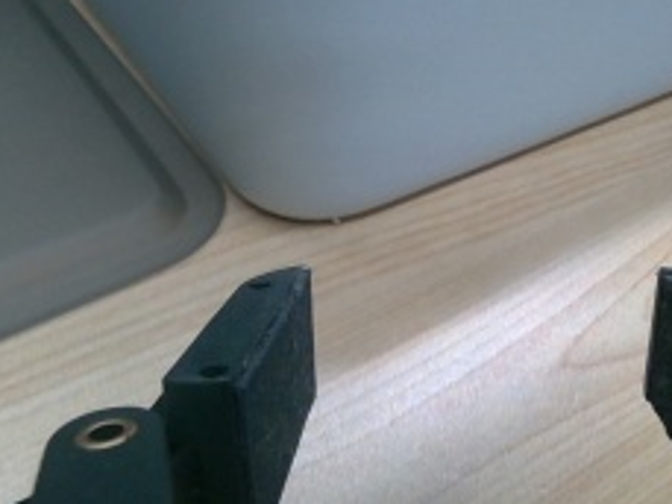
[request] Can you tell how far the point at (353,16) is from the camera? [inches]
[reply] approx. 5.4 in
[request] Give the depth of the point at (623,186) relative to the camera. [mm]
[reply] approx. 199 mm
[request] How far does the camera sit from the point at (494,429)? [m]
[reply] approx. 0.138 m
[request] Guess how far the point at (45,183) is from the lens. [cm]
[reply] approx. 19.0 cm
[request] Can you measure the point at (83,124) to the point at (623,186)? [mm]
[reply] approx. 171 mm
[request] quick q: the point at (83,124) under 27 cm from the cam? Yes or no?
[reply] yes
